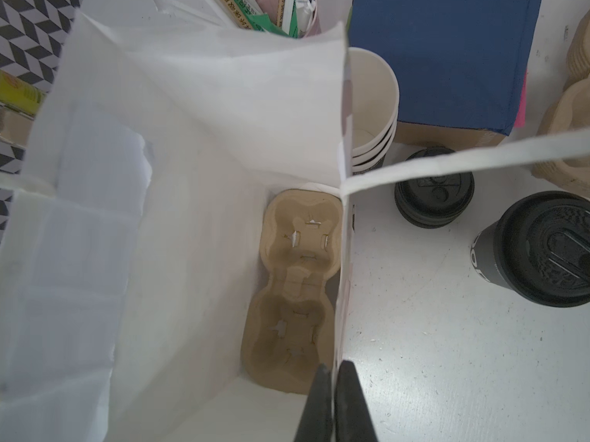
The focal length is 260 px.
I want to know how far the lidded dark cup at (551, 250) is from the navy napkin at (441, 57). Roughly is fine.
23 cm
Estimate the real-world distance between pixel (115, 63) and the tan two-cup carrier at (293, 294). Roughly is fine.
24 cm
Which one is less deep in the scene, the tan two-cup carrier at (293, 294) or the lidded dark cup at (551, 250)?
the lidded dark cup
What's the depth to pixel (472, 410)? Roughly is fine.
28 cm
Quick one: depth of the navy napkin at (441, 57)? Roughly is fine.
30 cm
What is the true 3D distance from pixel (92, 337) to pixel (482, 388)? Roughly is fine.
37 cm
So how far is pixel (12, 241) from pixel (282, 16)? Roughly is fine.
30 cm
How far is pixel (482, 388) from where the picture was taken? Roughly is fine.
28 cm
